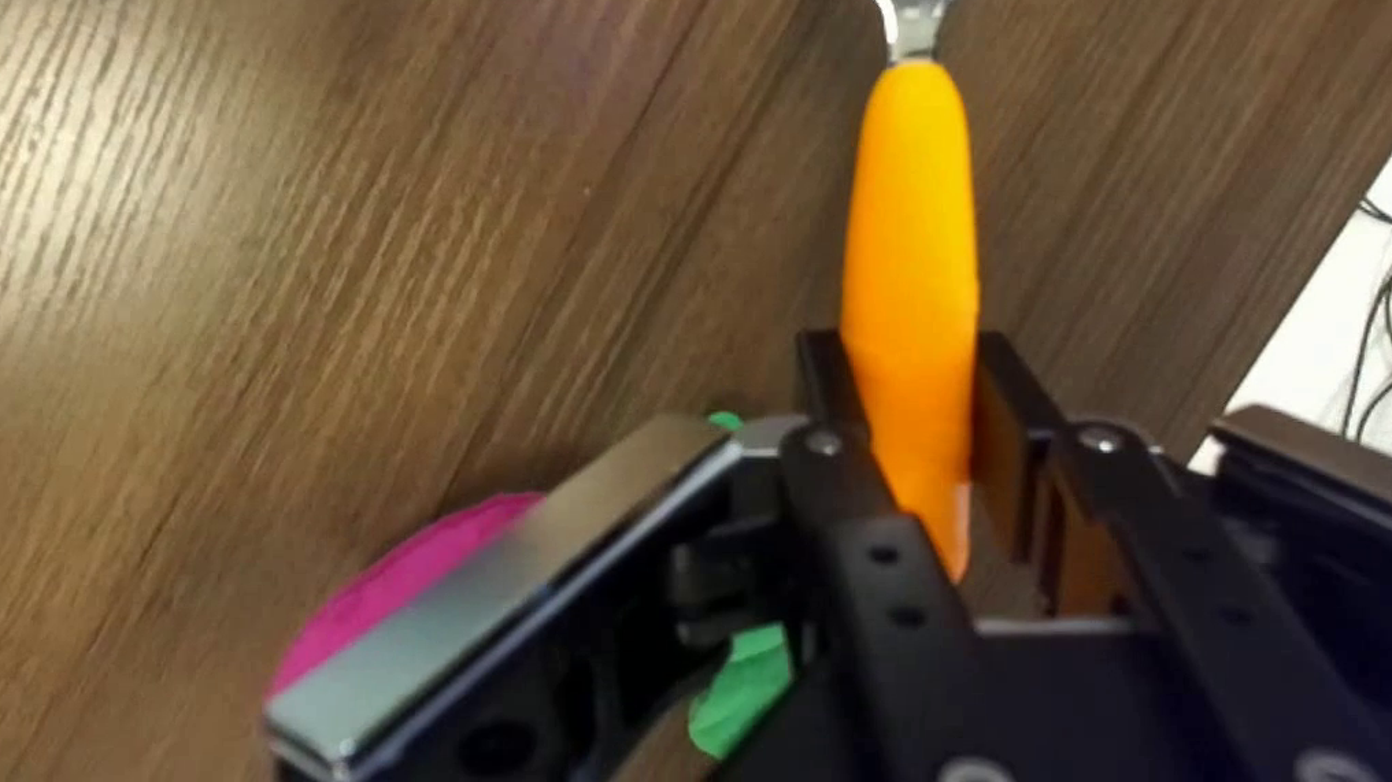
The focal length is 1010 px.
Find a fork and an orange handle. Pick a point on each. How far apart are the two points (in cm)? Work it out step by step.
Fork: pixel (911, 178), depth ≈ 16.3 cm
Orange handle: pixel (914, 248), depth ≈ 16.1 cm
Difference across the image ≈ 1.1 cm
Depth difference = 16.3 - 16.1 = 0.2 cm
Total distance = √(difference across the image² + depth difference²) = √(1.1² + 0.2²) = 1.1 cm
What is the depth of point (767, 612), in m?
0.124
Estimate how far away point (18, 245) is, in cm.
19.7
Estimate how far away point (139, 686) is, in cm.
23.0
